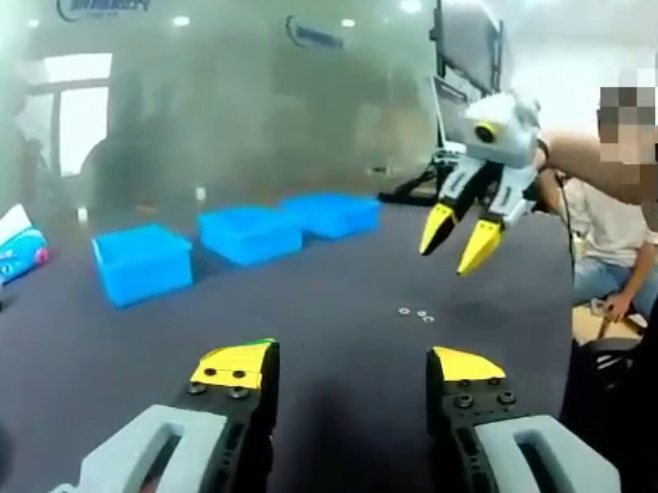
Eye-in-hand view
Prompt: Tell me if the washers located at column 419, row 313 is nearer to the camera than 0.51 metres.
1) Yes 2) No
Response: 1)

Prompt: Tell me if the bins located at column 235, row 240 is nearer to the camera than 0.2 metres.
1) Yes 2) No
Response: 2)

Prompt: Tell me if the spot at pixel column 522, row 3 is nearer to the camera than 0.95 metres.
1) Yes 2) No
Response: 2)

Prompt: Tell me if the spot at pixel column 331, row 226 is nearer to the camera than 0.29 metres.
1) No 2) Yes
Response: 1)

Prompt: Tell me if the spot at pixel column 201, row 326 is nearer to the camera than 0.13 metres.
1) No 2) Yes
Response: 1)

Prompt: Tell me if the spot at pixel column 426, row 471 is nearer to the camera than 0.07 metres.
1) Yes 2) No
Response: 2)

